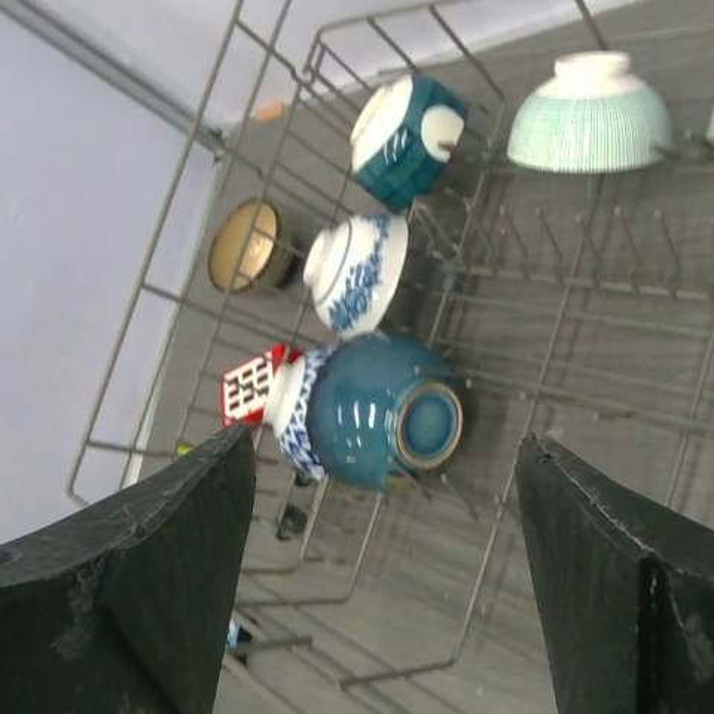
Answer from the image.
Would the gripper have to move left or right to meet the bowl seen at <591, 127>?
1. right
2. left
1
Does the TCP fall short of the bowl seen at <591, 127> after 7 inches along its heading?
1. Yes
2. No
1
